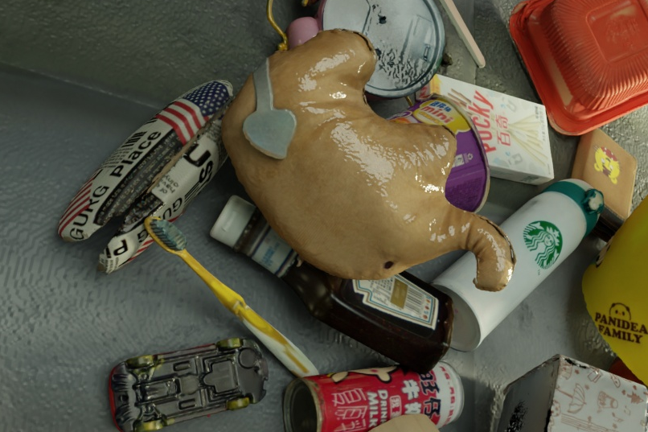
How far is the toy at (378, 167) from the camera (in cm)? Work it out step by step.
Edge pixels: (275, 52), (495, 292)
True span ≈ 22.8 cm
Span in pixels = √((495 − 275)² + (292 − 52)²) = 326 px
Focal length ≈ 740 px
Distance from the camera = focal length × true span / span in pixels = 740 × 22.8 / 326 = 51.8 cm
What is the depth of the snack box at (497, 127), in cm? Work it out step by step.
Edge pixels: (414, 98), (549, 138)
True span ≈ 14.1 cm
Span in pixels = √((549 − 414)² + (138 − 98)²) = 141 px
Distance from the camera = focal length × true span / span in pixels = 740 × 14.1 / 141 = 74.0 cm
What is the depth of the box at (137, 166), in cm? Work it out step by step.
Edge pixels: (223, 79), (74, 242)
True span ≈ 15.4 cm
Span in pixels = √((223 − 74)² + (242 − 79)²) = 221 px
Distance from the camera = focal length × true span / span in pixels = 740 × 15.4 / 221 = 51.6 cm
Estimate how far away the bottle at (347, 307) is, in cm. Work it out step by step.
Edge pixels: (218, 216), (449, 344)
True span ≈ 20.1 cm
Span in pixels = √((449 − 218)² + (344 − 216)²) = 264 px
Distance from the camera = focal length × true span / span in pixels = 740 × 20.1 / 264 = 56.3 cm
